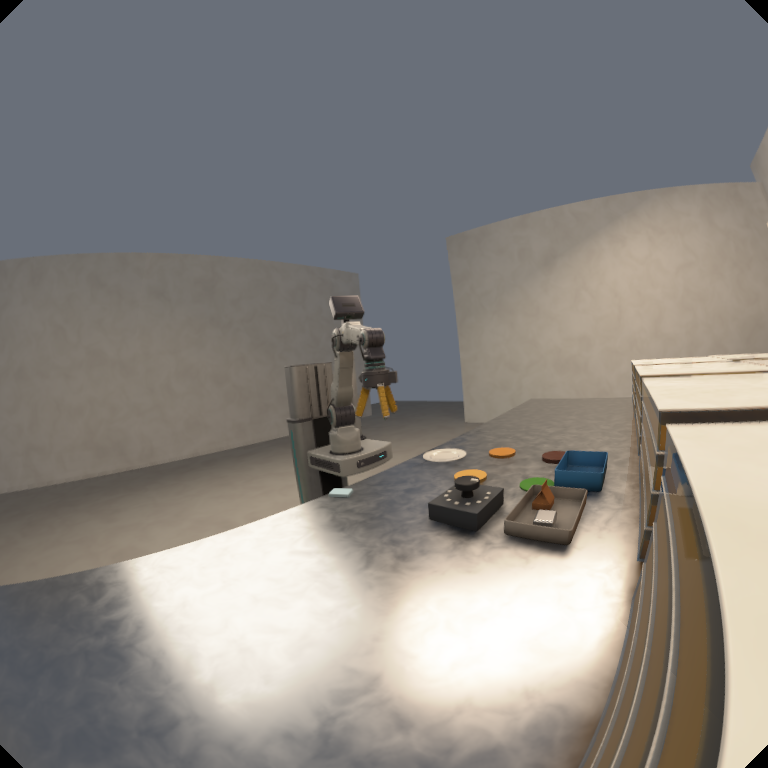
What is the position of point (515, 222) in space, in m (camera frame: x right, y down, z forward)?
(2.266, -2.783, 4.664)

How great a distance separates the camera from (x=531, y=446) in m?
1.24

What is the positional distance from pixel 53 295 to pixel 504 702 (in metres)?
6.15

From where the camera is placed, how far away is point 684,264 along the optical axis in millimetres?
2881

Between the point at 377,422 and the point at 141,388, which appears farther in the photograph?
the point at 377,422

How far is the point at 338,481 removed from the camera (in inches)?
60.54

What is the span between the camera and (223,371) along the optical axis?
17.071ft

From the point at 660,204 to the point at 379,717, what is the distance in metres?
5.83

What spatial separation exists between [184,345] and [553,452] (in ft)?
18.02

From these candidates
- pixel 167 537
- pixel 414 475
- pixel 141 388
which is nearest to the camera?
pixel 414 475

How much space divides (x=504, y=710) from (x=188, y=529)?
2840 mm

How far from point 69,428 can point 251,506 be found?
3.58 meters

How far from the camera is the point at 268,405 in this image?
5862mm

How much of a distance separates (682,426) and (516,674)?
0.38 m

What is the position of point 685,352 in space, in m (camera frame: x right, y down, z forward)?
(4.330, -0.452, 3.084)

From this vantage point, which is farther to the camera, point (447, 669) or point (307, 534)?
point (307, 534)

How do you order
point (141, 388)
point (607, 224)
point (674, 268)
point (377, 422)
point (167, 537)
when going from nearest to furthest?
point (167, 537)
point (674, 268)
point (607, 224)
point (141, 388)
point (377, 422)

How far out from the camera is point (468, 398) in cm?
577.1

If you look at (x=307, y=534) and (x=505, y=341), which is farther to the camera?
(x=505, y=341)

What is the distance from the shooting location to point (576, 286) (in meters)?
4.17

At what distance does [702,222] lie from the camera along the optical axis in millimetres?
2496

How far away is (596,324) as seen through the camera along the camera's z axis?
13.241ft

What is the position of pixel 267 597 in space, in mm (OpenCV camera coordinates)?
(-216, 397, 470)
